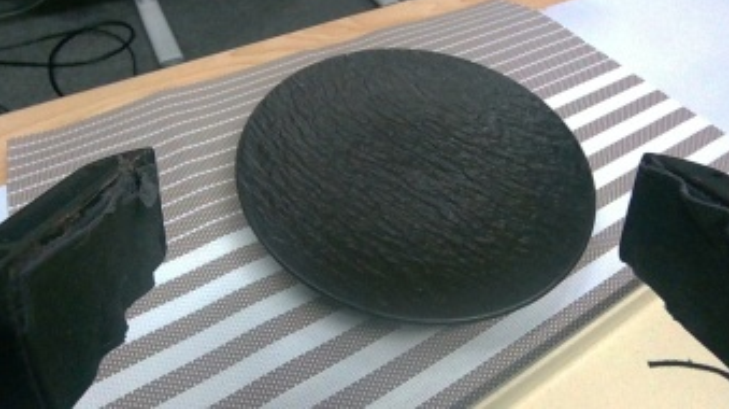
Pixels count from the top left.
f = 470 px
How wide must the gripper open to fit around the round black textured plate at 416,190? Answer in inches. 7.9 inches.
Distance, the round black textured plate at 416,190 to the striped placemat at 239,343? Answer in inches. 5.0 inches.
